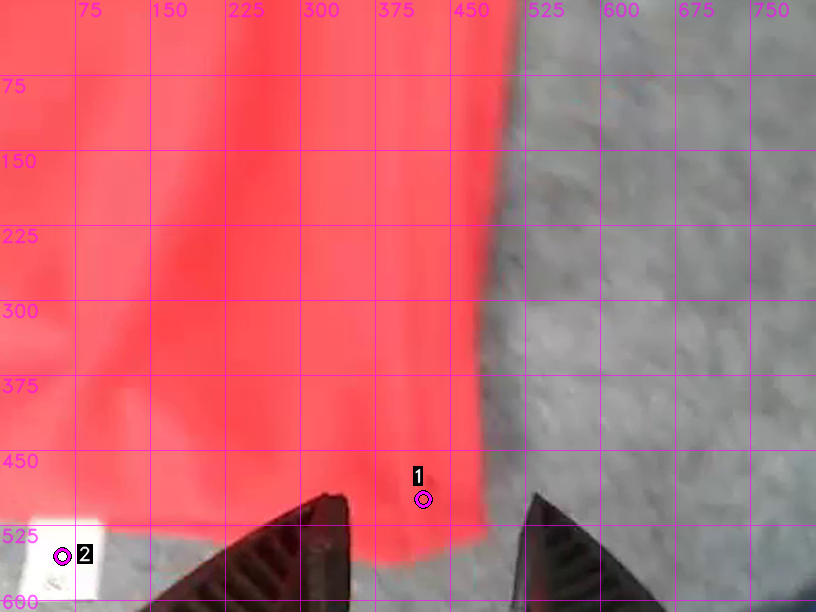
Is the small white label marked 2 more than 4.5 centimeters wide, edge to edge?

Nope.

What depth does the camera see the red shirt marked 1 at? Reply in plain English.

Maybe 18.0 centimeters.

